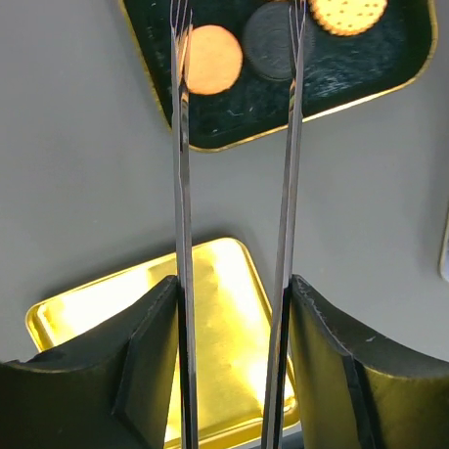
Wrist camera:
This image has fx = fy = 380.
How wide is the round orange cookie at [216, 56] where the fingers would close on it?
[A] 2.2 cm
[B] 5.2 cm
[C] 1.4 cm
[D] 3.4 cm
D
Which of the round orange cookie at [216, 56] and the gold tin at [233, 312] is at the front, depth-wise?
[A] the round orange cookie
[B] the gold tin
A
